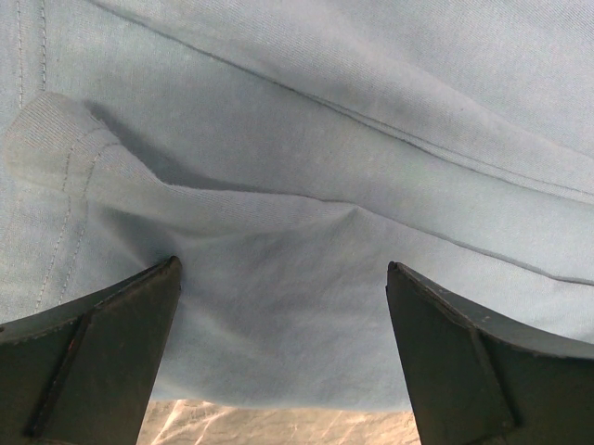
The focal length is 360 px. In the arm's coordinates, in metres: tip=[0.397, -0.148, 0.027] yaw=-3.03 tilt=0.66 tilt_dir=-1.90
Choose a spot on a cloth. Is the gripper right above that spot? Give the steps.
Cloth: pixel (291, 147)
Going straight down, the gripper lands at: (272, 255)
Offset right in the image ≈ 0.008 m
Offset up in the image ≈ 0.047 m
Image right, in the arm's axes = (cos(yaw), sin(yaw)) = (cos(-3.03), sin(-3.03)) = (-0.994, -0.111)
Image up, in the arm's axes = (-sin(yaw), cos(yaw)) = (0.111, -0.994)
Move = offset right · image right + offset up · image up = 0.008 · (-0.994, -0.111) + 0.047 · (0.111, -0.994) = (-0.003, -0.048) m
New position = tip + move = (0.397, -0.148) + (-0.003, -0.048) = (0.394, -0.196) m
Length of the move = √((-0.003)² + (-0.048)²) = 0.048 m
Lined up (within 0.02 m)? 0.048 ≥ 0.02, so no
